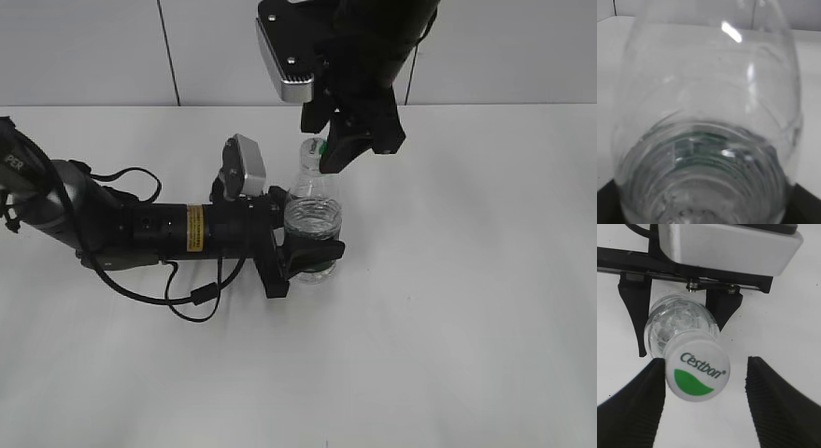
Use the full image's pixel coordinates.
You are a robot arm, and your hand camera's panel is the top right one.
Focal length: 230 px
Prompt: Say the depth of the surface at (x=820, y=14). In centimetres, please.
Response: around 55.4 centimetres

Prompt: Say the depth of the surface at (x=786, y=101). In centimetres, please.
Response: around 28.6 centimetres

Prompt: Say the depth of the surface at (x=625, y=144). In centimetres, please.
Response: around 20.2 centimetres

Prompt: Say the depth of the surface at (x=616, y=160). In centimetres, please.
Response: around 18.7 centimetres

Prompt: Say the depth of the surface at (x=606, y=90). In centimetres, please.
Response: around 27.4 centimetres

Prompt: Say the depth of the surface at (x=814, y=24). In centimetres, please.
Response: around 56.8 centimetres

